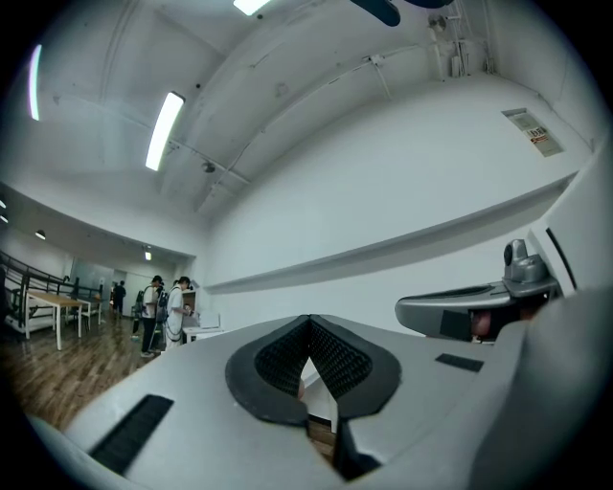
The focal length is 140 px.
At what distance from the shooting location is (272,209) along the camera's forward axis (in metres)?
1.568

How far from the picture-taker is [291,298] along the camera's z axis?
1.283 metres

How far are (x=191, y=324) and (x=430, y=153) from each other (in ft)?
11.512

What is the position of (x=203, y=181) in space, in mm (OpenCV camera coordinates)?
(-1893, -1124, 2171)

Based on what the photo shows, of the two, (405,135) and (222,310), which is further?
(222,310)

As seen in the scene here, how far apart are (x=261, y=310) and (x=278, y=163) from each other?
6.206 ft

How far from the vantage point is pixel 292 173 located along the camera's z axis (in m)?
1.543

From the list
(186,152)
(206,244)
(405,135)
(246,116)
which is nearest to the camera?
(405,135)

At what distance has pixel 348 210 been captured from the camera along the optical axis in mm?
1015

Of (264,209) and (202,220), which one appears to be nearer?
(264,209)

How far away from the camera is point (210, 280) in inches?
84.77

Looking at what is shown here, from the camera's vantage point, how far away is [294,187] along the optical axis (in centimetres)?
144.9

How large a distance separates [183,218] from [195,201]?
453 mm

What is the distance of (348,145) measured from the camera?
1.182m

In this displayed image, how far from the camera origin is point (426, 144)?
756 mm

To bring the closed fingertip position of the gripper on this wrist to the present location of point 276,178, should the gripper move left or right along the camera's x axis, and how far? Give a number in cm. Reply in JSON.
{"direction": "left", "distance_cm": 40.7}

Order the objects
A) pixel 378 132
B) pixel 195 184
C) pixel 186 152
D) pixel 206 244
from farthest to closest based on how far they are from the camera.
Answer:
pixel 206 244
pixel 195 184
pixel 186 152
pixel 378 132

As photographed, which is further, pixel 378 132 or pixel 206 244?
pixel 206 244

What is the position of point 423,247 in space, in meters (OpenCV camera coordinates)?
(0.741, 0.028, 0.778)

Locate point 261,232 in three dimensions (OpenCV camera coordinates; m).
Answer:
(-0.526, -0.124, 1.575)

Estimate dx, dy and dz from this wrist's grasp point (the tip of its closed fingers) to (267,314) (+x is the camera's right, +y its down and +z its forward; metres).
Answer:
(-0.432, 0.703, 1.295)

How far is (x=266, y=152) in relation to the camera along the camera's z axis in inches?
69.43

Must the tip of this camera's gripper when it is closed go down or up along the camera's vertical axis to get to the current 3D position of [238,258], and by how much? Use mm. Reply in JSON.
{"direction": "down", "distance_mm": 149}

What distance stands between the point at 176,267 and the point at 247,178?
5702mm

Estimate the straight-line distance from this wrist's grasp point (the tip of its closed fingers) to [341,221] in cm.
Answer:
96.4

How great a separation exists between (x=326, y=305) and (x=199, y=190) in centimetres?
301.4

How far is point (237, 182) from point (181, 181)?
1171 mm
